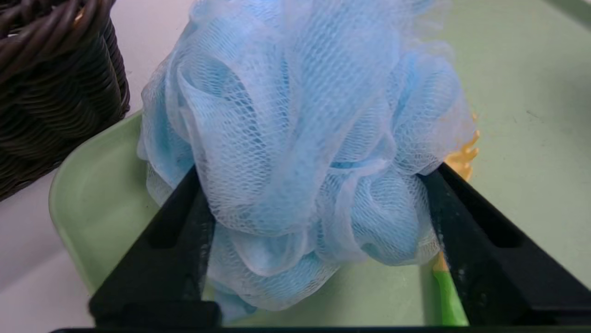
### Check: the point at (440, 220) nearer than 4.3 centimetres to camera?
nope

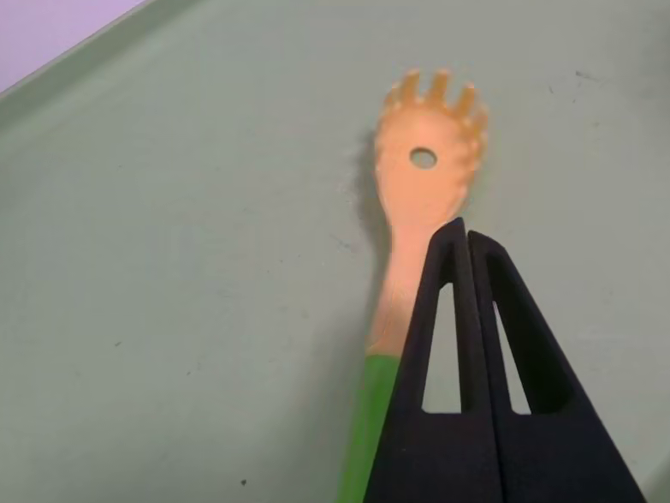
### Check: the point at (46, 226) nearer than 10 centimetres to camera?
nope

